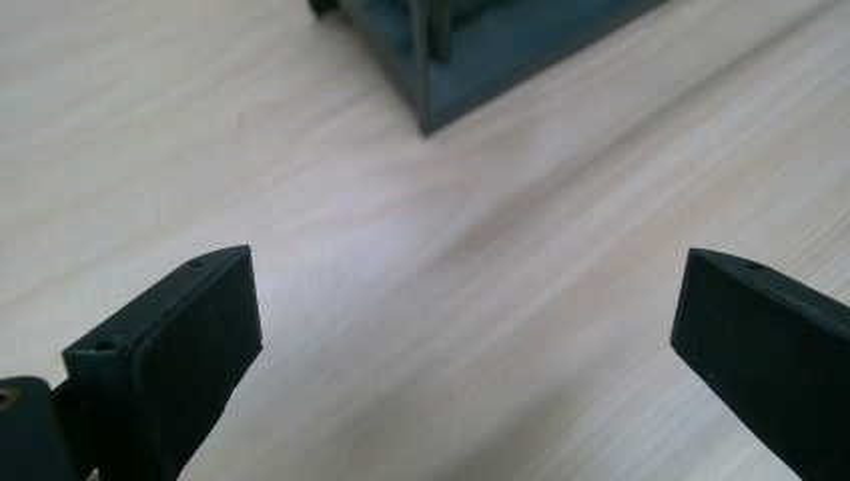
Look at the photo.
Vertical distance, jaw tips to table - 3.4 centimeters.
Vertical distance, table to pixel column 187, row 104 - 0.0 centimeters.
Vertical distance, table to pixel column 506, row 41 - 1.7 centimeters.
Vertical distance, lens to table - 13.9 centimeters.
